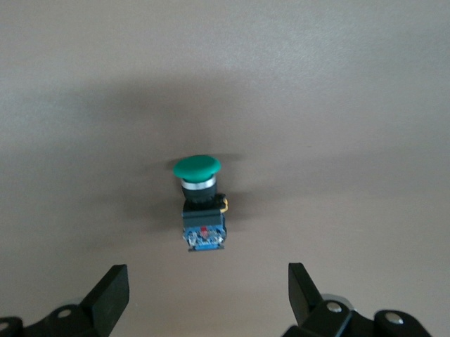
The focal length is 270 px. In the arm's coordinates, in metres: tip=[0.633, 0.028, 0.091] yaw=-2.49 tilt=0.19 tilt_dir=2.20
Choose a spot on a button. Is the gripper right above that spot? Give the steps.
Button: pixel (200, 203)
Where the gripper would land: (213, 219)
Error right in the picture ≈ -0.010 m
Error up in the picture ≈ 0.012 m
Picture right, in the arm's axes = (cos(yaw), sin(yaw)) = (cos(-2.49), sin(-2.49)) = (-0.795, -0.606)
Picture up, in the arm's axes = (-sin(yaw), cos(yaw)) = (0.606, -0.795)
Move = error right · picture right + error up · picture up = -0.010 · (-0.795, -0.606) + 0.012 · (0.606, -0.795) = (0.015, -0.003) m
Target = tip + move = (0.633, 0.028) + (0.015, -0.003) = (0.648, 0.025) m
Length of the move = √(0.015² + (-0.003)²) = 0.015 m
Lined up (within 0.02 m)? 0.015 < 0.02, so yes
